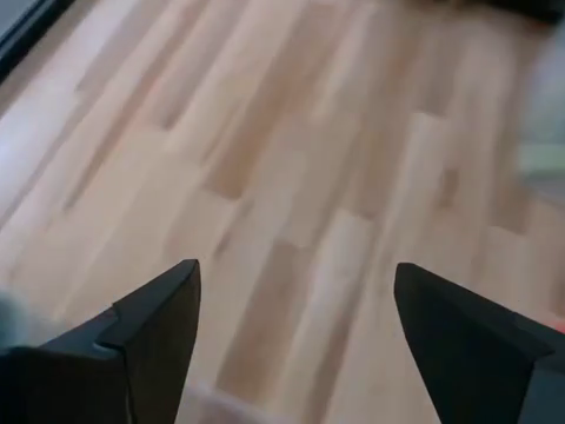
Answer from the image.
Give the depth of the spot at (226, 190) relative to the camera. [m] Depth: 0.359m.
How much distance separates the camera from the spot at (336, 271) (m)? It's roughly 0.336m from the lens.
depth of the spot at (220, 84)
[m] 0.407m from the camera.
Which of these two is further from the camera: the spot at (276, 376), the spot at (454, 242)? The more distant is the spot at (454, 242).
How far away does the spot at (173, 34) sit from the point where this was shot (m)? Roughly 0.429m from the viewpoint.
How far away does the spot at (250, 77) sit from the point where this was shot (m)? Close to 0.415m.
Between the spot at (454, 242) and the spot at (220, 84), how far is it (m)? Around 0.285m, point to point.
